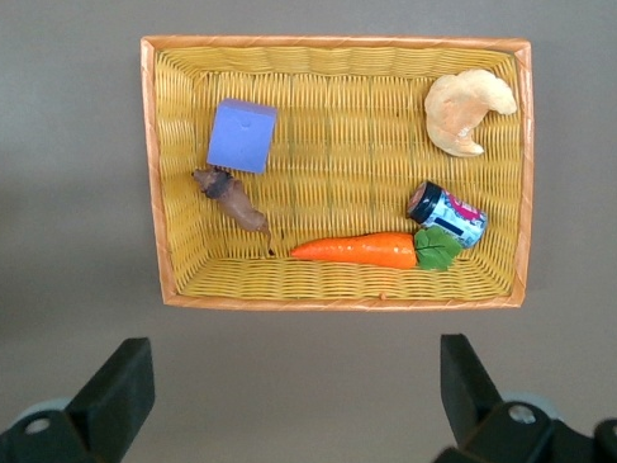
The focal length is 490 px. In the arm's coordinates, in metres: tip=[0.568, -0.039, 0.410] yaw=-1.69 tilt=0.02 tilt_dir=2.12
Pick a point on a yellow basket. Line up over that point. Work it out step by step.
Yellow basket: pixel (351, 152)
Where the gripper would land: (325, 170)
Offset right in the picture ≈ 0.030 m
Offset up in the picture ≈ 0.020 m
Picture right, in the arm's axes = (cos(yaw), sin(yaw)) = (cos(-1.69), sin(-1.69)) = (-0.119, -0.993)
Picture up, in the arm's axes = (-sin(yaw), cos(yaw)) = (0.993, -0.119)
Move = offset right * picture right + offset up * picture up = 0.030 * (-0.119, -0.993) + 0.020 * (0.993, -0.119) = (0.016, -0.032) m
Goal = tip + move = (0.568, -0.039) + (0.016, -0.032) = (0.584, -0.071) m
Distance to move = sqrt(0.016^2 + (-0.032)^2) = 0.036 m
Lined up already (within 0.02 m)? 0.036 >= 0.02, so no
